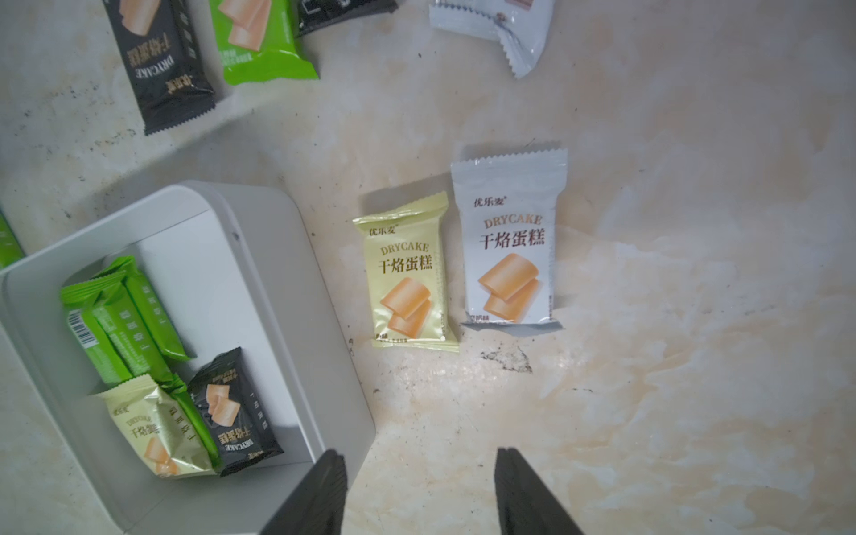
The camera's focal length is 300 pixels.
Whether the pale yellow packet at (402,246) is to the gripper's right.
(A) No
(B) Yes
(A) No
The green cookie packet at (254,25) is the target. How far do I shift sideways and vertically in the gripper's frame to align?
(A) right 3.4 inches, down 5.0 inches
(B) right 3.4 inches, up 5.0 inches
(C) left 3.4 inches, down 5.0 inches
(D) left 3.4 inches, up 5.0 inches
(D) left 3.4 inches, up 5.0 inches
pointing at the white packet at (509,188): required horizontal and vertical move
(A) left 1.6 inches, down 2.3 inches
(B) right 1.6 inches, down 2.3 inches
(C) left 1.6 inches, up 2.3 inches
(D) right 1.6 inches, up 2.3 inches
(D) right 1.6 inches, up 2.3 inches
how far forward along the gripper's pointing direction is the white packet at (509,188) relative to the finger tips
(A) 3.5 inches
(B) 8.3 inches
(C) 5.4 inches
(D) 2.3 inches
(A) 3.5 inches
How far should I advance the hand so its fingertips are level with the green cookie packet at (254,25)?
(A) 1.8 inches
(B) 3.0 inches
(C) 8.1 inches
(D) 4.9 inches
(D) 4.9 inches
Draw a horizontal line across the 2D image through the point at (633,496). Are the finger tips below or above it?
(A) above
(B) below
(A) above
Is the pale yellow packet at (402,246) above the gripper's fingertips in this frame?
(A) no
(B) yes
(B) yes
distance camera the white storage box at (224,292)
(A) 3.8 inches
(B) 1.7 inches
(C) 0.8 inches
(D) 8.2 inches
(D) 8.2 inches
